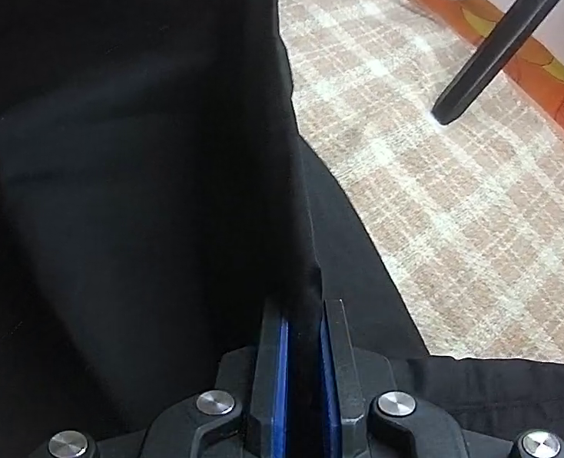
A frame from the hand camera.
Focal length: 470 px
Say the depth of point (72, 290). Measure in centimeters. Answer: 12.0 centimeters
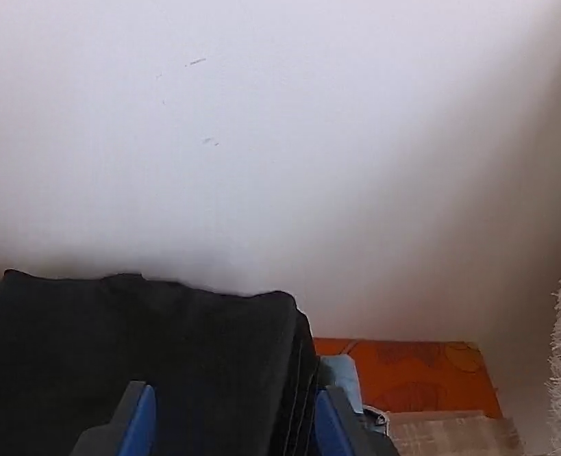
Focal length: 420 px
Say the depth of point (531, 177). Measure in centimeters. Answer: 29.0 centimeters
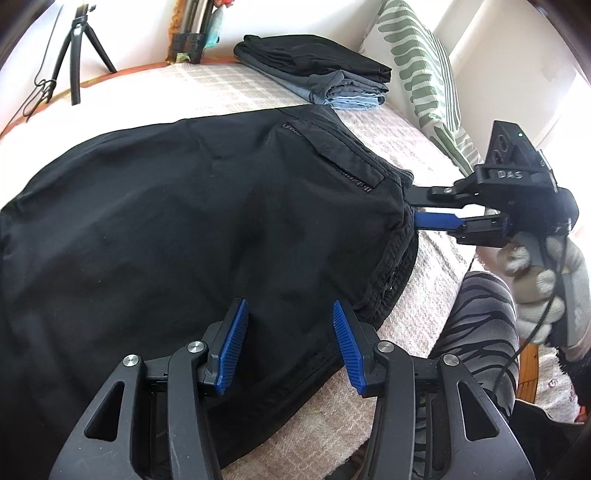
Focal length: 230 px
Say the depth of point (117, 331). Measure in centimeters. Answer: 9.0 centimeters
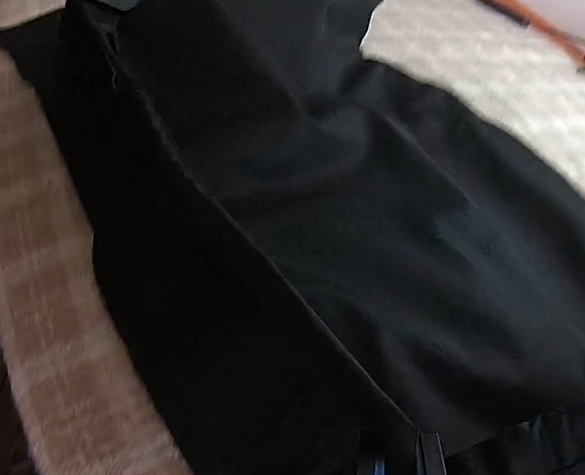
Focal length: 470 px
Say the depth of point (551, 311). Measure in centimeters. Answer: 18.7 centimeters
